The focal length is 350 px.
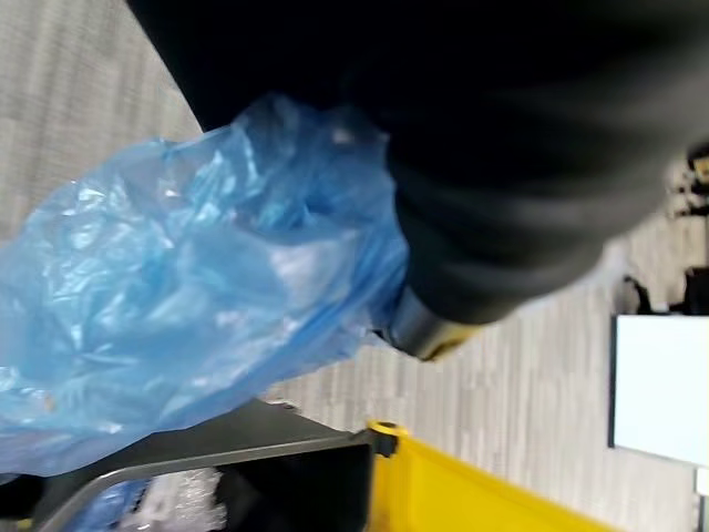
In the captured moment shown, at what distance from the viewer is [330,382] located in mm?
824

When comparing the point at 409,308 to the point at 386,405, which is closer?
the point at 409,308

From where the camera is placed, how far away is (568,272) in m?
0.062

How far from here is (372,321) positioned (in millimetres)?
101

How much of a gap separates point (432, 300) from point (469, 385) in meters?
1.119

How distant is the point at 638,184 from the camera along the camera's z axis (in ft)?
0.160

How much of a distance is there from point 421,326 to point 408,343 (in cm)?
1.0

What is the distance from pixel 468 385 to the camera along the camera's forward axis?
1.101 metres

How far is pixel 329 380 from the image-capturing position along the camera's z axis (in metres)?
0.822

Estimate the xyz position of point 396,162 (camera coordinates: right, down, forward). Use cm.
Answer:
(0.6, -2.4, 6.6)

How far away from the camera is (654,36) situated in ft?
0.120

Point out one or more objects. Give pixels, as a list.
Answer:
- blue film [188, 321]

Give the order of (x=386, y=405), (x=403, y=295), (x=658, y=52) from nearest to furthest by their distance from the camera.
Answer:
(x=658, y=52), (x=403, y=295), (x=386, y=405)

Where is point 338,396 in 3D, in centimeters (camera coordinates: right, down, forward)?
(-5.7, 26.5, 83.7)

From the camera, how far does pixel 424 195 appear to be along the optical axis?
2.42 inches

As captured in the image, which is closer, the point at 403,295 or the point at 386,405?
the point at 403,295

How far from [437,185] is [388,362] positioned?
890 millimetres
